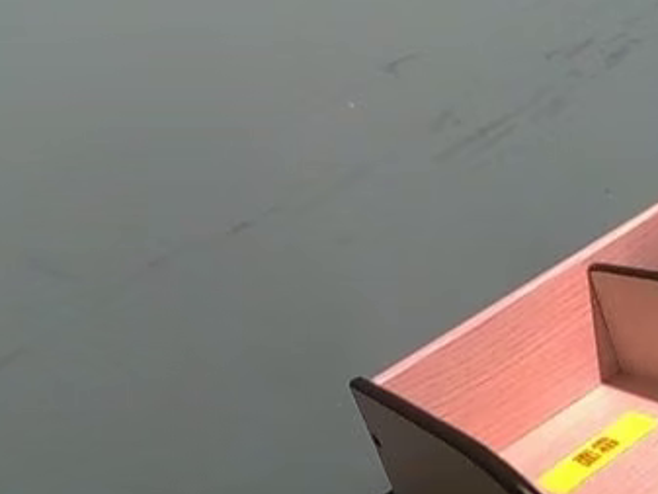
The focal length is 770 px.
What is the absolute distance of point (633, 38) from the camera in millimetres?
460

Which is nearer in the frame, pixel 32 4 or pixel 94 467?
pixel 32 4

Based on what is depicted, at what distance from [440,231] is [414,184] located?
32 mm

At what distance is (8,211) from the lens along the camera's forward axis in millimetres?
352

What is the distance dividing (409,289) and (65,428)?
0.197m

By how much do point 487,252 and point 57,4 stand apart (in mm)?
266

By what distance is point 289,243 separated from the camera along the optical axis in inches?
15.98

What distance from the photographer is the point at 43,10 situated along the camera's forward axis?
1.121 ft

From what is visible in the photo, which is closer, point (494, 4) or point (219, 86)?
point (219, 86)

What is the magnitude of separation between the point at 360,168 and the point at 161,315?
13.0 centimetres

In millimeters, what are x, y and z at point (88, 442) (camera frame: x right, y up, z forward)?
(-122, -99, 387)

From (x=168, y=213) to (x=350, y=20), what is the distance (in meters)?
0.136

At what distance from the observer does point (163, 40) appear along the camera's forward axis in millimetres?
363

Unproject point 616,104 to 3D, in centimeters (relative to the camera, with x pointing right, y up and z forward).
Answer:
(16.9, 8.5, 46.4)

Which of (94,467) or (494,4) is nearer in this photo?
(94,467)

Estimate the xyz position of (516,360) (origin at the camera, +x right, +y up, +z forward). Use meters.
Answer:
(0.076, -0.046, 0.323)

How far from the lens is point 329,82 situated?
398 millimetres

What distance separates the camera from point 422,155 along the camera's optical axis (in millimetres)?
425

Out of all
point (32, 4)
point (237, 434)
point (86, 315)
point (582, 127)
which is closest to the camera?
point (32, 4)

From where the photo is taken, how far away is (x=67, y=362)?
1.232 feet

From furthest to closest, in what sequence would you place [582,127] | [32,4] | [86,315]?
[582,127] > [86,315] > [32,4]

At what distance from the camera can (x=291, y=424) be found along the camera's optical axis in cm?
42.6

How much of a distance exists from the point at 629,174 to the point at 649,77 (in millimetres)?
59
